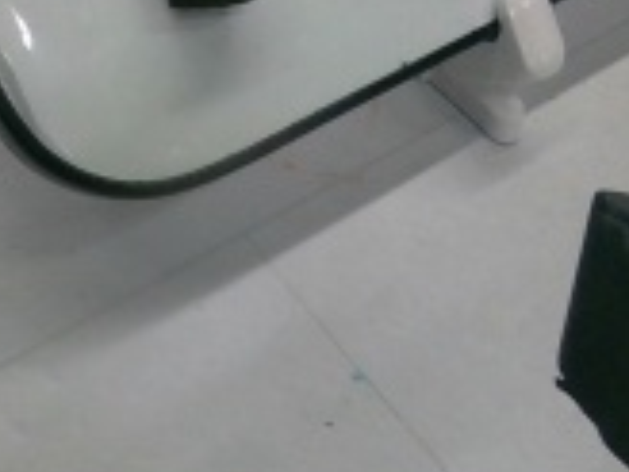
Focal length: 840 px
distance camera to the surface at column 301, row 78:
17.3 centimetres
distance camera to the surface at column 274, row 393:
17.0 centimetres
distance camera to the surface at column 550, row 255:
20.3 centimetres
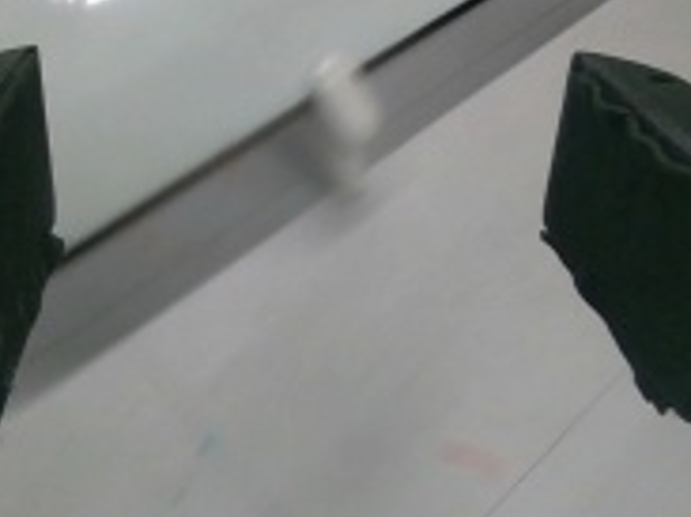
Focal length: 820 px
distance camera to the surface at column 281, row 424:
18.6 centimetres
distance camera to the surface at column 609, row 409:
19.8 centimetres
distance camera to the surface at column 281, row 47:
19.8 centimetres
